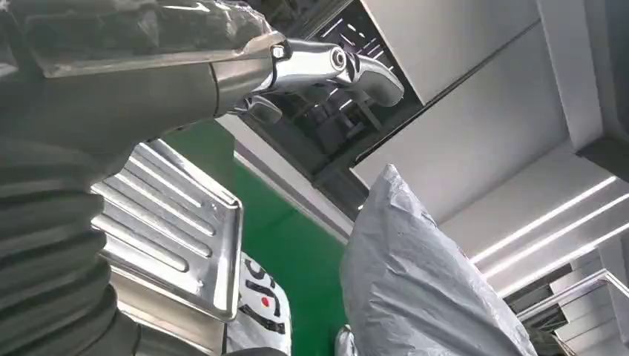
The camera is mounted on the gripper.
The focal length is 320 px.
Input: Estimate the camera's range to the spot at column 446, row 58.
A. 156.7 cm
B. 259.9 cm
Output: B
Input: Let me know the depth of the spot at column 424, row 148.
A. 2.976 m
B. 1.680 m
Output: A
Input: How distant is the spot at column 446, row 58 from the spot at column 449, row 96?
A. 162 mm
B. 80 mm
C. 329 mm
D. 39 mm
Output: C
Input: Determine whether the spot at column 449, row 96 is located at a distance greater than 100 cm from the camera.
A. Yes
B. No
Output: A
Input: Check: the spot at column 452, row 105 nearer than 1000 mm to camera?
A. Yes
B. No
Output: B
